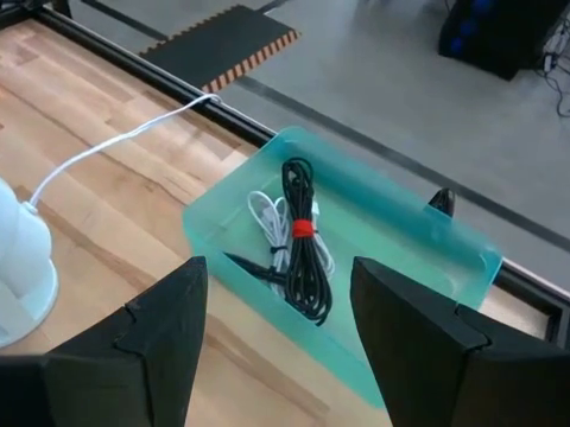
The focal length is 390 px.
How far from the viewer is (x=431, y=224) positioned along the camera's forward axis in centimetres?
42.1

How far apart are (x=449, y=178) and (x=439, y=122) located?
1.305 feet

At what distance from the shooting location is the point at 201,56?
206.3cm

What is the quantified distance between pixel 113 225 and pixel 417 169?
164.1cm

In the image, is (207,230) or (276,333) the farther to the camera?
(207,230)

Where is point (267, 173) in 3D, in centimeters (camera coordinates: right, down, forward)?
(-2.1, -4.7, 45.9)

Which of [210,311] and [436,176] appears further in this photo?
[436,176]

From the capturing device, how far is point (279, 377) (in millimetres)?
340

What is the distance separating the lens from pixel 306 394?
1.104 ft

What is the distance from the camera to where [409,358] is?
0.08m

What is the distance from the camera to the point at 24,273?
0.929ft

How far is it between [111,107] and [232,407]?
41.2cm

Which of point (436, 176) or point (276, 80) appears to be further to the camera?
point (276, 80)

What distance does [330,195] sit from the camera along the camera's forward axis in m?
0.47

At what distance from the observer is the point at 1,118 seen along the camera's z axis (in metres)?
0.47

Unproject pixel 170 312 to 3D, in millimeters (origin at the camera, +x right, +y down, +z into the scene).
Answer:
(-21, 18, 70)

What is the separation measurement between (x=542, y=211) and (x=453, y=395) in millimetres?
2008

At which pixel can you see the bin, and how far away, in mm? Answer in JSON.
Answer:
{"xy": [442, 254], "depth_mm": 428}
